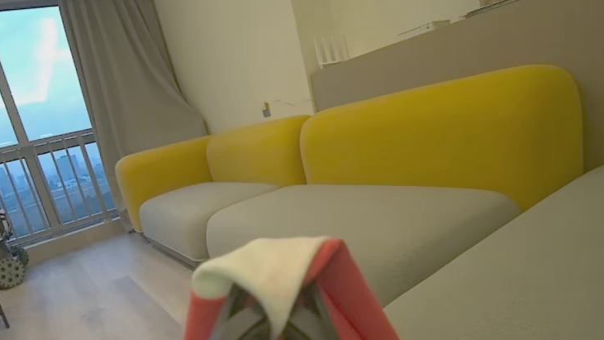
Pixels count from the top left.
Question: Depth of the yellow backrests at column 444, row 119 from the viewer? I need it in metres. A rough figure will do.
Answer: 1.34

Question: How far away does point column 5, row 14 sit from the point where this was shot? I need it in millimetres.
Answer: 3163

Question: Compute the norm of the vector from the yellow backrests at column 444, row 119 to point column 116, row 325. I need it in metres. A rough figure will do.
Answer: 1.54

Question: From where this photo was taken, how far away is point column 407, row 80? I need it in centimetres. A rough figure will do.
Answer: 178

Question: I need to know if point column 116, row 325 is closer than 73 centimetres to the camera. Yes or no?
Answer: no

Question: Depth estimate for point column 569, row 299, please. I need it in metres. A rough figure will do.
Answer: 0.55

